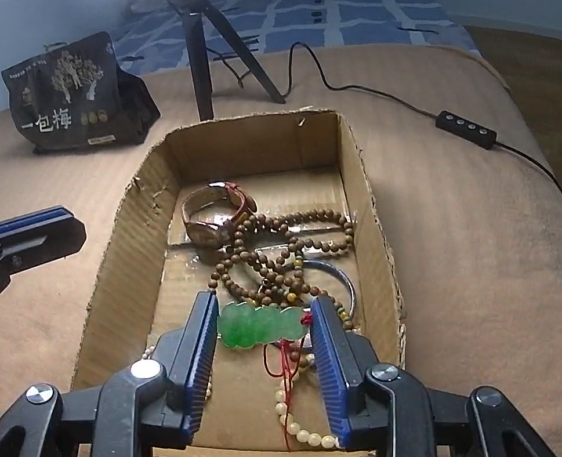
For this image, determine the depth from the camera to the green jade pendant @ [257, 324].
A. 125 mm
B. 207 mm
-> A
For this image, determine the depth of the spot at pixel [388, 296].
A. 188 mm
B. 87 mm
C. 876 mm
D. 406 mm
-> A
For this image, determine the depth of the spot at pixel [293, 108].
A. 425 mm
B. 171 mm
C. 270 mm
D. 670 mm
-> A
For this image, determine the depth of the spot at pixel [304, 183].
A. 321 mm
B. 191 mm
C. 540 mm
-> A
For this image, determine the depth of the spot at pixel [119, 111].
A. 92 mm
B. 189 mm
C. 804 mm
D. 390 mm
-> D
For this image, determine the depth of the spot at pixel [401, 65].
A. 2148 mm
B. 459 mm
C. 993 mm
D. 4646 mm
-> B
